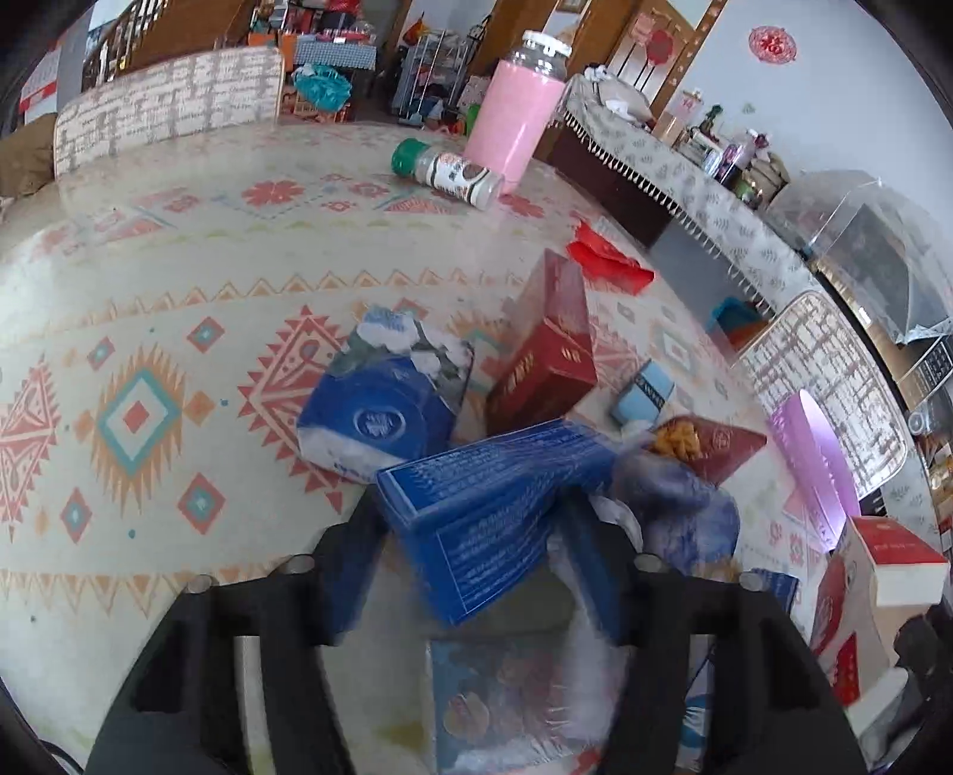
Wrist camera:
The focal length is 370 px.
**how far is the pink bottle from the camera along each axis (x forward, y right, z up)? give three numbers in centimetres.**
(24.8, 4.5, 27.9)

